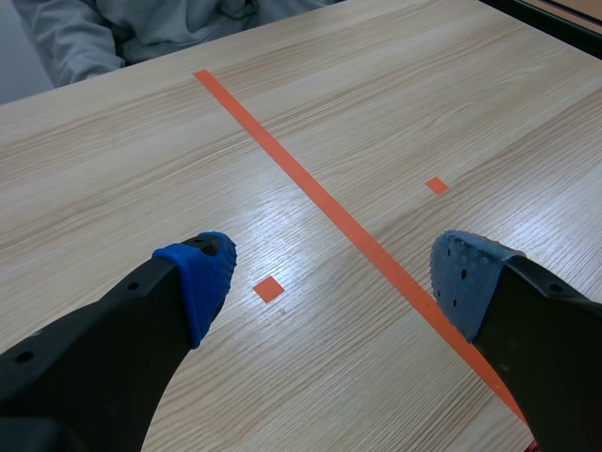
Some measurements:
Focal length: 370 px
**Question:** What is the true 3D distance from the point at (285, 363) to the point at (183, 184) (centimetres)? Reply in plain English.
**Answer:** The distance separating the point at (285, 363) and the point at (183, 184) is roughly 21.0cm.

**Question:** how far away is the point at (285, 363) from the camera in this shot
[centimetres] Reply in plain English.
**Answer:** In camera coordinates, the point at (285, 363) has a depth of 28.8cm.

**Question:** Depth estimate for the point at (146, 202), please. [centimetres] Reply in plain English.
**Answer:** From where the picture was taken, the point at (146, 202) is about 36.7cm away.

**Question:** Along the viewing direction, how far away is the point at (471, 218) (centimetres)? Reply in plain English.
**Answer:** The depth at the point at (471, 218) is 37.0cm.

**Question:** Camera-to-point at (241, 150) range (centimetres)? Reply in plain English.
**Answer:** In camera coordinates, the point at (241, 150) has a depth of 41.0cm.

